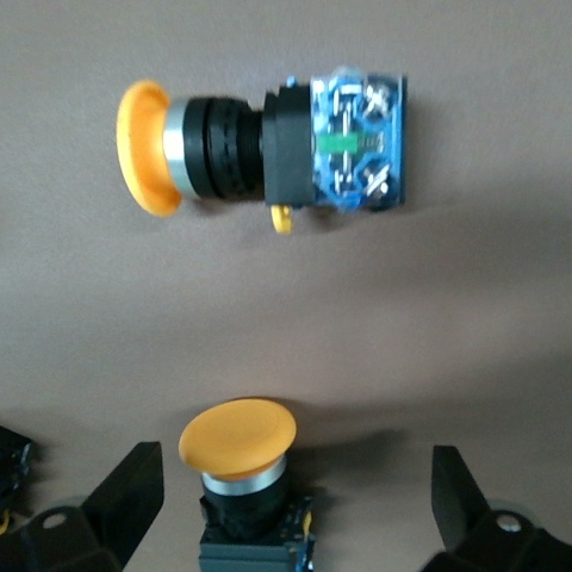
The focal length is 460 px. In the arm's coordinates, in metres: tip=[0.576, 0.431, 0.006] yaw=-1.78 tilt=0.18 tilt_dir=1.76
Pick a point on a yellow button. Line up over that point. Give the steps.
Yellow button: at (240, 471)
Spot straight below the gripper: (307, 441)
Error right in the picture: about -0.014 m
Error up in the picture: about 0.005 m (measured parallel to the ground, though from here the point appears below the landing spot)
Picture right, in the arm's axes = (cos(yaw), sin(yaw)) = (cos(-1.78), sin(-1.78)) = (-0.208, -0.978)
Picture up, in the arm's axes = (-sin(yaw), cos(yaw)) = (0.978, -0.208)
Move = error right * picture right + error up * picture up = -0.014 * (-0.208, -0.978) + 0.005 * (0.978, -0.208) = (0.008, 0.013) m
Target = tip + move = (0.576, 0.431) + (0.008, 0.013) = (0.584, 0.444) m
Length of the move = sqrt(0.008^2 + 0.013^2) = 0.015 m
Lined up before moving (within 0.02 m)? 0.015 < 0.02, so yes
